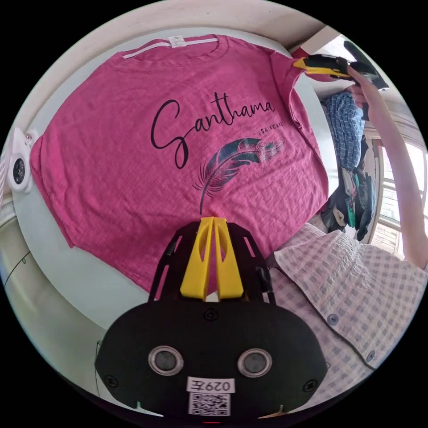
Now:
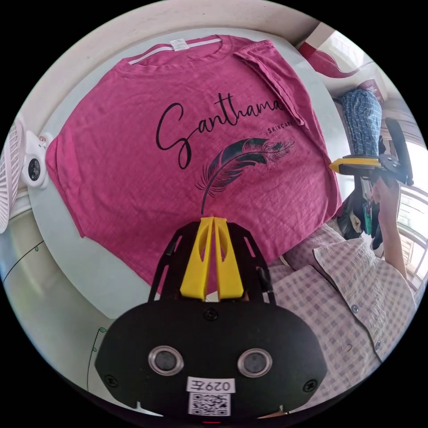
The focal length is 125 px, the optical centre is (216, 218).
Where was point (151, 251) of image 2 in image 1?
[149, 256]
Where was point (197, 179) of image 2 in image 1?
[195, 178]
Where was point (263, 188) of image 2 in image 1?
[257, 187]
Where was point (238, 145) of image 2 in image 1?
[233, 144]
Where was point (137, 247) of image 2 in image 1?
[133, 254]
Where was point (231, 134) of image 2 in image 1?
[227, 134]
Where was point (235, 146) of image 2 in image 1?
[230, 146]
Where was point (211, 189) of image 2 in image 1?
[209, 189]
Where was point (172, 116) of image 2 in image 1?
[168, 113]
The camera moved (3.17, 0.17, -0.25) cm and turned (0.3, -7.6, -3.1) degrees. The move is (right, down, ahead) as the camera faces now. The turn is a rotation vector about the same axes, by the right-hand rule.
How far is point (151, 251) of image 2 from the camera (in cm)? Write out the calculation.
Same point in image 1: (149, 256)
Lens distortion: too large to triangulate
Depth by eye ≈ 26.9 cm
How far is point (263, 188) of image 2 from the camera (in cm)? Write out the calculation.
Same point in image 1: (257, 187)
Lens distortion: small
With the camera's turn undone = (257, 187) rotated by (-0.3, 7.6, 3.1) degrees = (278, 189)
Parallax in x = 278 - 263 = 15 px
Pixels from centre = 278 - 216 = 62 px
Depth = (focal length · move right - pixels from centre · move ahead) / parallax = (125 · 3.17 - 62 · (-0.25)) / 15 = (396.25 - (-15.5)) / 15 = 411.75 / 15 = 27.4 cm
